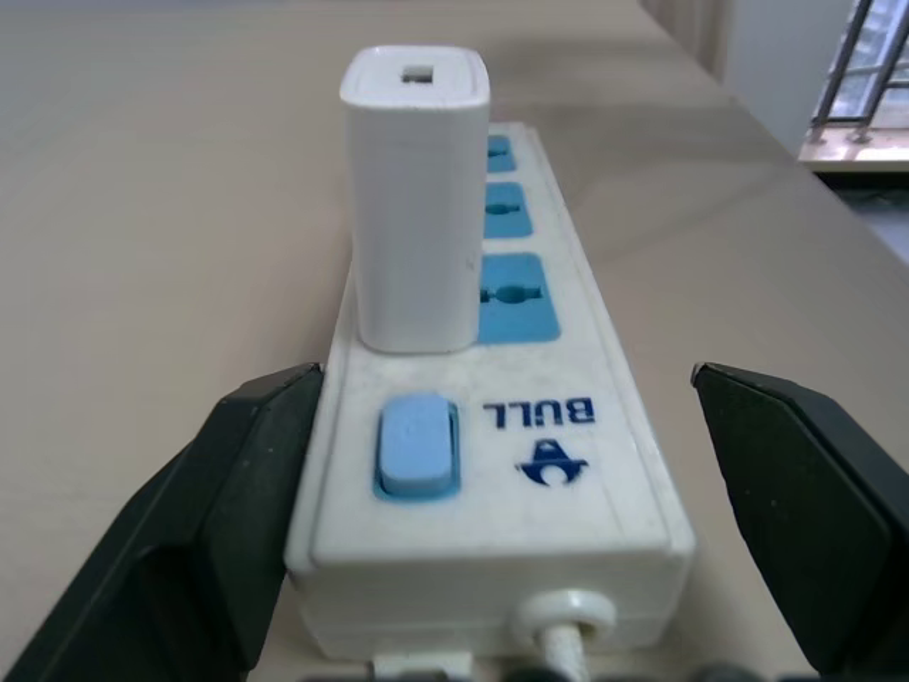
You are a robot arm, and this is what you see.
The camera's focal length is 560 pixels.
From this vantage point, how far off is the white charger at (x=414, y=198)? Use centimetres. 8.8 centimetres
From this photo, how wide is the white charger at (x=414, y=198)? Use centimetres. 2.1 centimetres
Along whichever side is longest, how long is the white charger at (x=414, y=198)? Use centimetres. 5.6 centimetres
